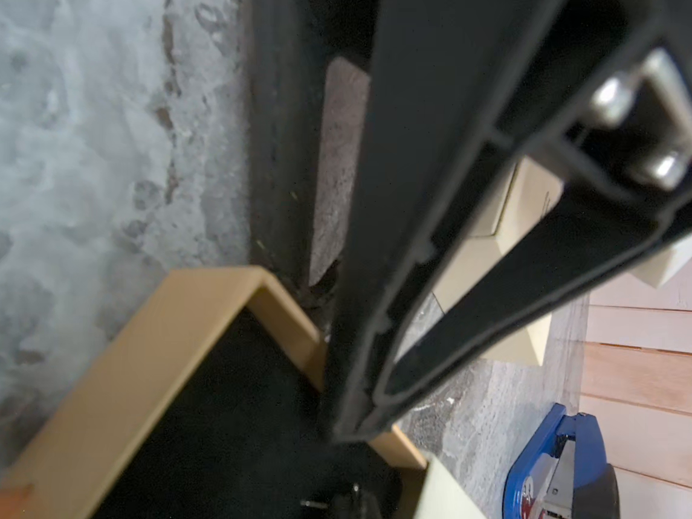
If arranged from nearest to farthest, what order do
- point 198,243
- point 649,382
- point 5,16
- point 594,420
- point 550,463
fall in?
point 5,16 → point 198,243 → point 550,463 → point 594,420 → point 649,382

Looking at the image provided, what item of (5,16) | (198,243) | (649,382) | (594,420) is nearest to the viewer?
(5,16)

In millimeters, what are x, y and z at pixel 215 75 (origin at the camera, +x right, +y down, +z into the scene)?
(-29, -38, 94)

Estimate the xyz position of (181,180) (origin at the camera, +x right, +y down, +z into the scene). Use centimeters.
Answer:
(-3.4, -1.5, 8.7)

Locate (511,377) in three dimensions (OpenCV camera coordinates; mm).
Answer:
(108, 72, 257)

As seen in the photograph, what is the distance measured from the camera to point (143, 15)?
8.3cm

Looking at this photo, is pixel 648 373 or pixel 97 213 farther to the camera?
pixel 648 373

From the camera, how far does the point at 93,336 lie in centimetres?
7.3

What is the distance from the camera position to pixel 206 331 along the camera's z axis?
61 mm

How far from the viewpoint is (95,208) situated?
7.5 cm

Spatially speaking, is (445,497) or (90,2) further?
(445,497)

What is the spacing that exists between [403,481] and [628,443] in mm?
496

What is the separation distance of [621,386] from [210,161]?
0.560 m

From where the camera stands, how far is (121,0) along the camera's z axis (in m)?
0.079

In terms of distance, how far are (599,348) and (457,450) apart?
1.378ft

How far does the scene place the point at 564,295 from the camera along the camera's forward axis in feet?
0.246

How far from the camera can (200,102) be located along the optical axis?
0.091m

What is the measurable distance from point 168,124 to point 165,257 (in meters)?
0.025

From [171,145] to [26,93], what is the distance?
24mm

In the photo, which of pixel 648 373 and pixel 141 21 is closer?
pixel 141 21

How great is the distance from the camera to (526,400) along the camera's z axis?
286mm

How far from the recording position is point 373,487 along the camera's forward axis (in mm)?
97
